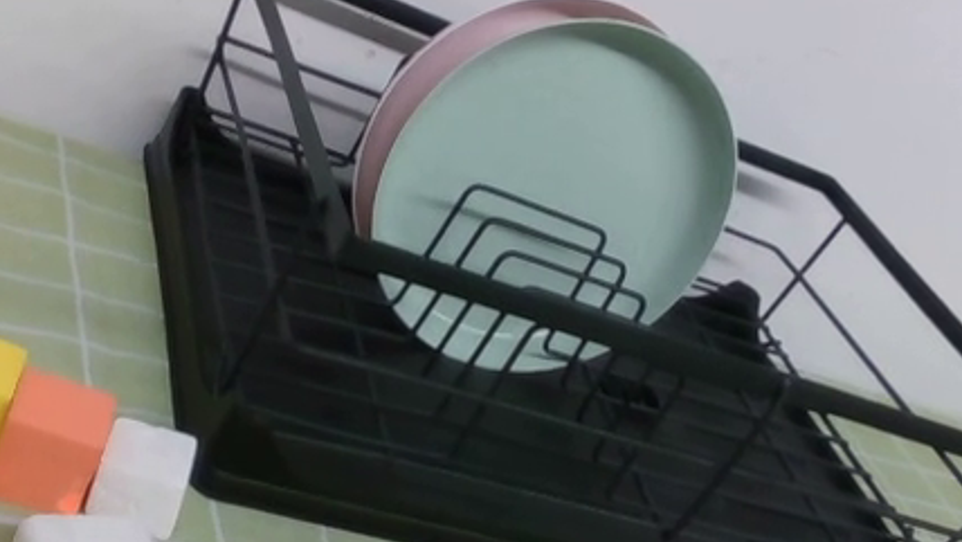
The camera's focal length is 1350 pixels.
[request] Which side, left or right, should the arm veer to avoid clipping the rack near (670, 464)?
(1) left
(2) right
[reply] (1)
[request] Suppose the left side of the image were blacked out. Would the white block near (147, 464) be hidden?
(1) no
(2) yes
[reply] (2)
